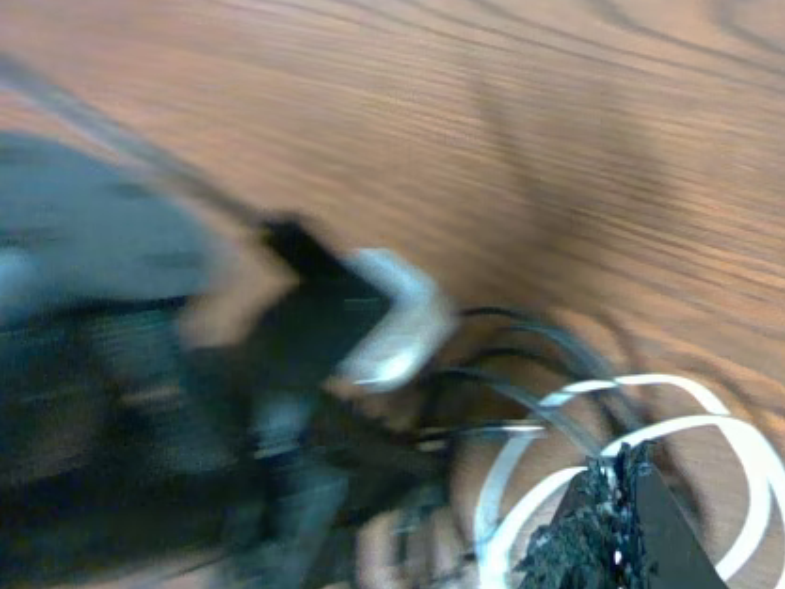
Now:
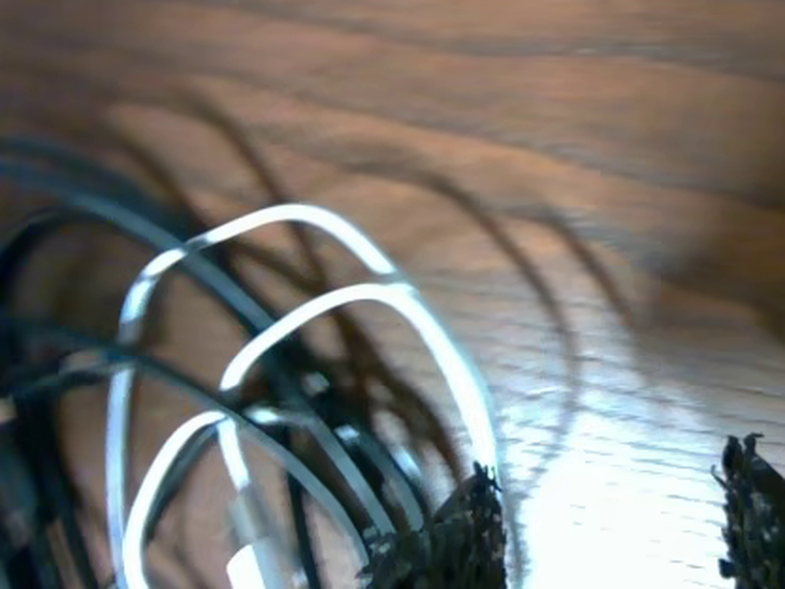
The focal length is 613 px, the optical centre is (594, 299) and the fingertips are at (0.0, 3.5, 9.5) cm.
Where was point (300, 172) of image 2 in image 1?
[655, 363]
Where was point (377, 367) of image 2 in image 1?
[676, 469]
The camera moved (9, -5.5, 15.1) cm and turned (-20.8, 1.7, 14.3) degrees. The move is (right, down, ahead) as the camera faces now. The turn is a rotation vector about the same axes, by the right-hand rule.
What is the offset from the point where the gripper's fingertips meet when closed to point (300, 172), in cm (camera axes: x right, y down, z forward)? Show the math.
Match in image 1: (655, 363)
Lens distortion: small
Corrected for the turn = (655, 363) rotated by (20.8, -1.7, -14.3) degrees = (624, 123)
Disparity in x = 624 - 300 = 324 px
Pixels from centre = 624 - 594 = 30 px
Depth = (focal length · move right - pixels from centre · move ahead) / disparity = (613 · 9 - 30 · 15.1) / 324 = (5517 - 453) / 324 = 5064 / 324 = 15.6 cm
Right of the camera = (x - centre x) · depth / focal length = (300 - 594) · 15.6 / 613 = -7.5 cm
Down from the camera = (y - centre y) · depth / focal length = (172 - 299) · 15.6 / 613 = -3.2 cm
Offset = (right, down, depth) - fingertips = (-7.5, -3.2, 15.6) - (0.0, 3.5, 9.5) = (-7.5, -6.7, 6.1) cm
If I closed now, would that point be between the fingertips? no
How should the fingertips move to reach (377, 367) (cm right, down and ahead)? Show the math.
Match in image 1: (676, 469)
Lens distortion: small
Corrected for the turn = (676, 469) rotated by (20.8, -1.7, -14.3) degrees = (666, 222)
Disparity in x = 666 - 377 = 289 px
Pixels from centre = 666 - 594 = 72 px
Depth = (focal length · move right - pixels from centre · move ahead) / disparity = (613 · 9 - 72 · 15.1) / 289 = (5517 - 1087.2) / 289 = 4429.8 / 289 = 15.3 cm
Right of the camera = (x - centre x) · depth / focal length = (377 - 594) · 15.3 / 613 = -5.4 cm
Down from the camera = (y - centre y) · depth / focal length = (367 - 299) · 15.3 / 613 = 1.7 cm
Offset = (right, down, depth) - fingertips = (-5.4, 1.7, 15.3) - (0.0, 3.5, 9.5) = (-5.4, -1.8, 5.8) cm
If I closed now, would that point be between the fingertips? no
